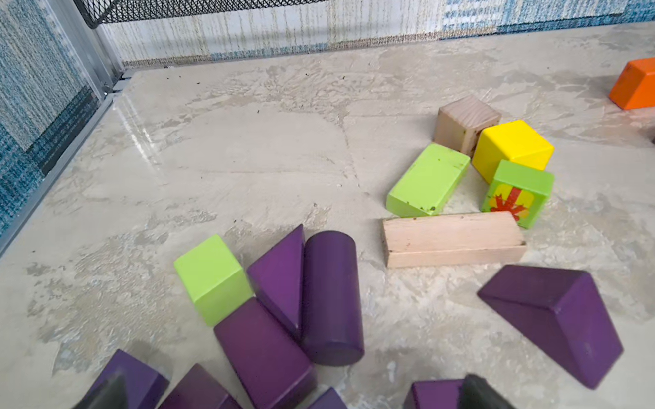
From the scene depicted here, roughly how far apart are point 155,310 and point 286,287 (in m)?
0.089

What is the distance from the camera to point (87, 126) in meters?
0.361

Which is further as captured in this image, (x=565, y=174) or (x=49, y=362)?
(x=565, y=174)

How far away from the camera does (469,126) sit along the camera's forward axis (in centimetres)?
23.7

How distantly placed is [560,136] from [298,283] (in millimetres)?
233

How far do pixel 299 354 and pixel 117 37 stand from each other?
1.487 ft

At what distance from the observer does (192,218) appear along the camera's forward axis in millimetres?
236

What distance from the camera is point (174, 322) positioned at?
18.7cm

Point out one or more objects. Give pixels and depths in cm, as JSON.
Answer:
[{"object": "purple bricks", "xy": [272, 359], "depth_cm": 15.4}, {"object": "lime cube", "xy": [212, 278], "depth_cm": 17.1}]

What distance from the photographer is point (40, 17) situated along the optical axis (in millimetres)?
344

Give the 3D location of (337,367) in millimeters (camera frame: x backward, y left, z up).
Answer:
(-170, -4, -76)

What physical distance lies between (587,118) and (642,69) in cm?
4.1

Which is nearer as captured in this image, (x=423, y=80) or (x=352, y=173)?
(x=352, y=173)

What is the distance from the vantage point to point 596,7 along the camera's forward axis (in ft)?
1.345

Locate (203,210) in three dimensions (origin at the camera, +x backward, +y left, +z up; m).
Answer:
(-0.241, 0.093, -0.004)

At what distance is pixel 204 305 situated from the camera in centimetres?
16.9

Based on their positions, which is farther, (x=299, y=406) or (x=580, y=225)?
(x=580, y=225)

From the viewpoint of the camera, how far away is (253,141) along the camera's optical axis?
29.0 centimetres
